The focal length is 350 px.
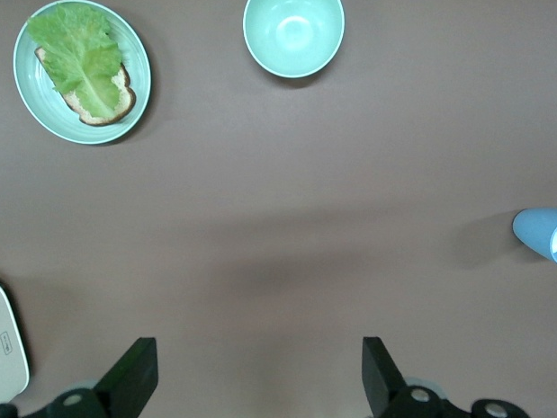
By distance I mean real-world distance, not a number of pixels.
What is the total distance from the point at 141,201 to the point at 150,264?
0.109m

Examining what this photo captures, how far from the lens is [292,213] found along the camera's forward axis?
569 mm

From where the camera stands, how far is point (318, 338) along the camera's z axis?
612 mm

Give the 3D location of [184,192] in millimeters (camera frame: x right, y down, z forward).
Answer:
(-151, -26, 566)

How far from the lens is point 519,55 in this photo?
20.20 inches

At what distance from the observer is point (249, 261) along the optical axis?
58.6cm

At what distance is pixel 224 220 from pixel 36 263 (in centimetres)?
33.5

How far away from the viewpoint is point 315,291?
59.4 centimetres

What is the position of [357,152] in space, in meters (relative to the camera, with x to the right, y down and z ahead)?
(0.124, -0.089, 0.547)

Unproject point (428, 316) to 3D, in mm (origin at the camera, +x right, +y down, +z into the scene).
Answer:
(262, 188, 599)

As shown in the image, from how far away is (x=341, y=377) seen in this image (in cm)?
62.7

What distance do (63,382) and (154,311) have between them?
0.765 feet

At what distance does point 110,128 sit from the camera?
53.9 centimetres

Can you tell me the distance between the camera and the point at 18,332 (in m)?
0.608

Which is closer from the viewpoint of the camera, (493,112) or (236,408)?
(493,112)

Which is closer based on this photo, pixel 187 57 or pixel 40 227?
pixel 187 57

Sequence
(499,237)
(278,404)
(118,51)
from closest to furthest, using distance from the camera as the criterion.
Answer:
(118,51) → (499,237) → (278,404)

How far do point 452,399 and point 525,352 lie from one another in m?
0.155

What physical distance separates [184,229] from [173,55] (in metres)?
0.270

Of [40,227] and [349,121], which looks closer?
[349,121]

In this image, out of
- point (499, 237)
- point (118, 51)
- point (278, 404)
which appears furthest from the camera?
point (278, 404)

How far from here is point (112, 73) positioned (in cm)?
51.3

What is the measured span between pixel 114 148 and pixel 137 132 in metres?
0.046
